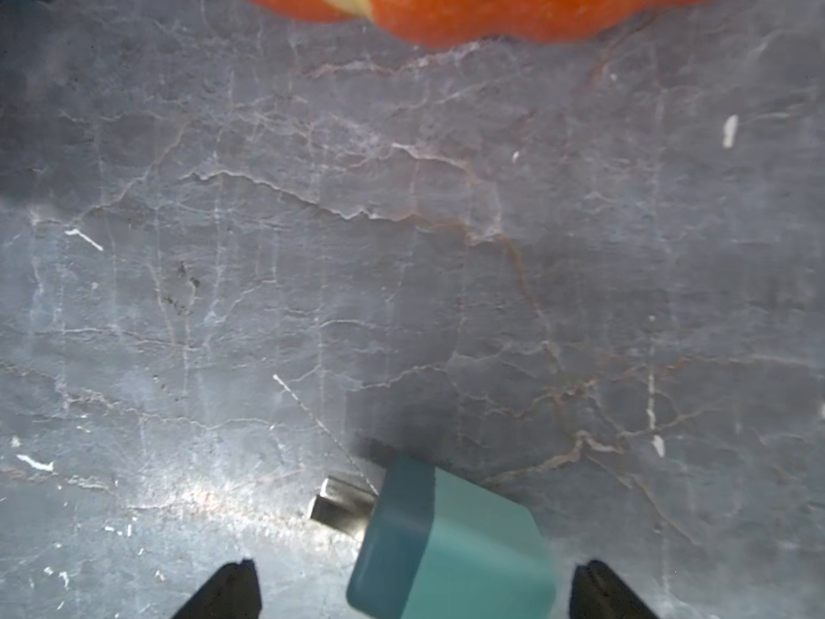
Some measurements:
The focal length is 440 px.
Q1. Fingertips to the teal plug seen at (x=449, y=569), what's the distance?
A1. 9 mm.

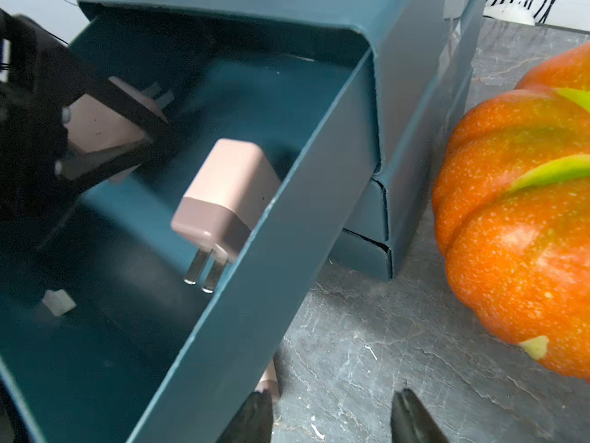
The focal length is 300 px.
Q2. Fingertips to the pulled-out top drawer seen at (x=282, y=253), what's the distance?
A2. 49 mm.

